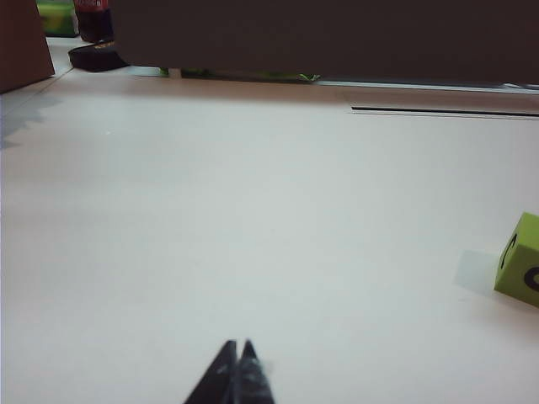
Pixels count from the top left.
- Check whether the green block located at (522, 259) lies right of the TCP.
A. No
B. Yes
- B
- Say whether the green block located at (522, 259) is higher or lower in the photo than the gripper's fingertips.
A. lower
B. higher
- B
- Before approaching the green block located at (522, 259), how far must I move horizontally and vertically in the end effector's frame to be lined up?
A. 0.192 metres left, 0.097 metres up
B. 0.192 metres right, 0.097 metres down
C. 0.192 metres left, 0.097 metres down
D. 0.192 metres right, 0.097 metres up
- B
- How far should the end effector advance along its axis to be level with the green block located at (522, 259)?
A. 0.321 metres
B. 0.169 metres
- B
